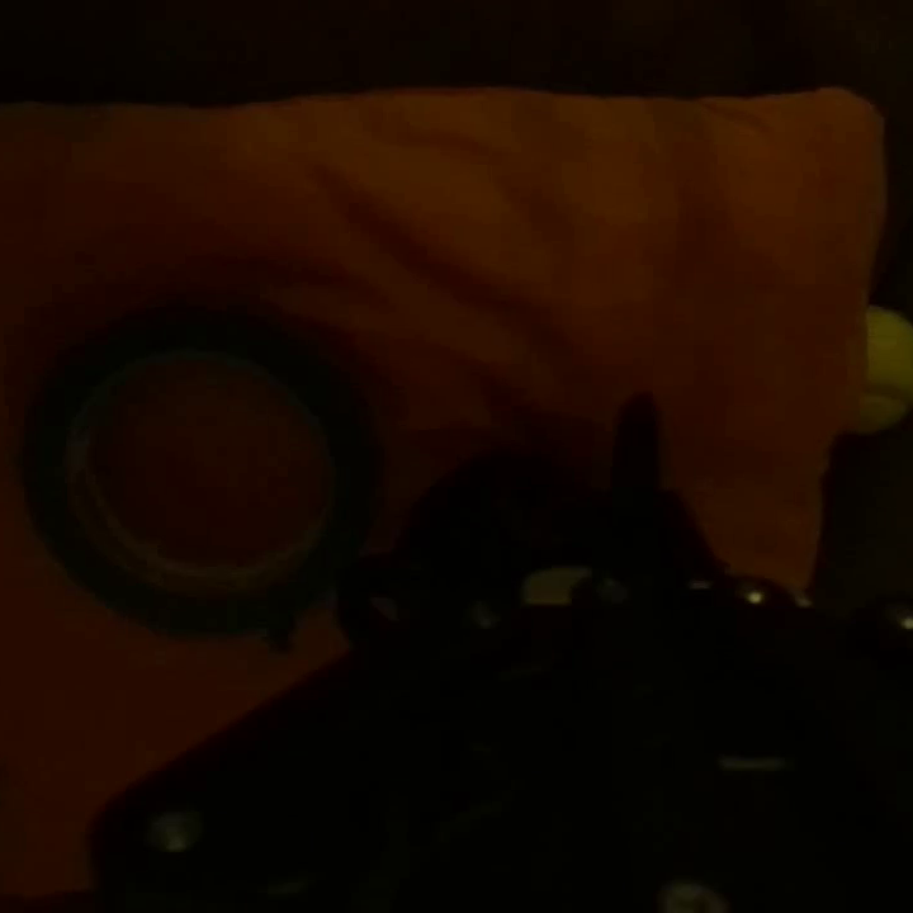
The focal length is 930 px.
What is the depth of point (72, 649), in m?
0.344
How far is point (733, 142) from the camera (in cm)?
32.5
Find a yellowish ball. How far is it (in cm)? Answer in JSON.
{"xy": [898, 372], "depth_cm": 41.5}
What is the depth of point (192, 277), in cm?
29.0
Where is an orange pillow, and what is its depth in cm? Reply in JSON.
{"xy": [450, 189], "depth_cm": 29.9}
